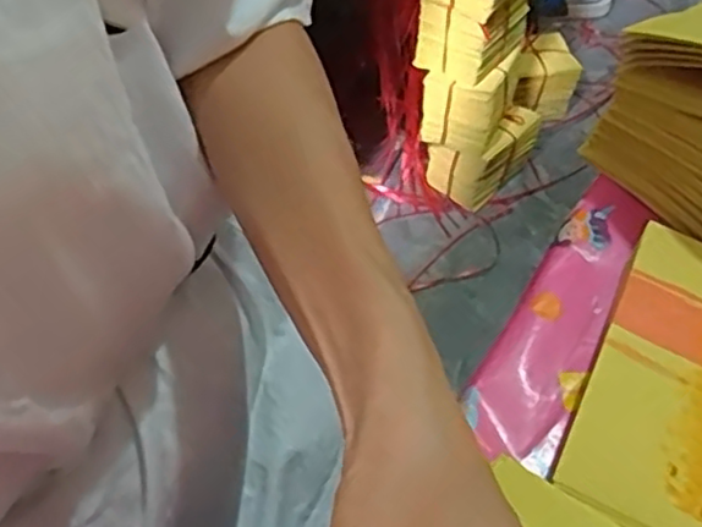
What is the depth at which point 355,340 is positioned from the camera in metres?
0.271

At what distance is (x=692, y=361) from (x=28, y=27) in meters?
0.315

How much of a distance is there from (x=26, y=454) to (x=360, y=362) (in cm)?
13.2

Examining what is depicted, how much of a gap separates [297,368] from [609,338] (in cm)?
22.7

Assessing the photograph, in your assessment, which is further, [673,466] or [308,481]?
[308,481]

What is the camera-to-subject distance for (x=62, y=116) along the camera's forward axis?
23.3 cm

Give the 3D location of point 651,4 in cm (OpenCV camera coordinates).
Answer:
(67.7, -58.6, 168.0)

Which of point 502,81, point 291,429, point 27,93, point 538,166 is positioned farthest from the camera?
point 538,166

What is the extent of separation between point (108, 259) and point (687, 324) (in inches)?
10.73

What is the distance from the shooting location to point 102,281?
279mm

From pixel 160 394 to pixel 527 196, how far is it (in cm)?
108.9

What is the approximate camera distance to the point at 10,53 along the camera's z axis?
213 mm

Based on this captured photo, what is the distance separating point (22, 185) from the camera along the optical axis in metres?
0.228

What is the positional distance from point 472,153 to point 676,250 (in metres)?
0.898

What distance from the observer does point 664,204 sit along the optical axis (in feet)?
1.438

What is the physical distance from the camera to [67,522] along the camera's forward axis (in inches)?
14.81

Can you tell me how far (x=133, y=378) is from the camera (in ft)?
1.317

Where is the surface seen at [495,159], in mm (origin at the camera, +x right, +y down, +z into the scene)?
(250, -180, 1327)

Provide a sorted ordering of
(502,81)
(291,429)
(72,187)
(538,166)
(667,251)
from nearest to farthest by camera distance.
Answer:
(72,187) < (667,251) < (291,429) < (502,81) < (538,166)

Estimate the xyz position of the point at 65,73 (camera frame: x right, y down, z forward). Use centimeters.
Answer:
(-8.1, -5.5, 23.1)

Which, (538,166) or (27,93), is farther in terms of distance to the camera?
(538,166)

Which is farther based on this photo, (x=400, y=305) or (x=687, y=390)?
(x=687, y=390)

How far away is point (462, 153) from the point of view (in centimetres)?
129.3
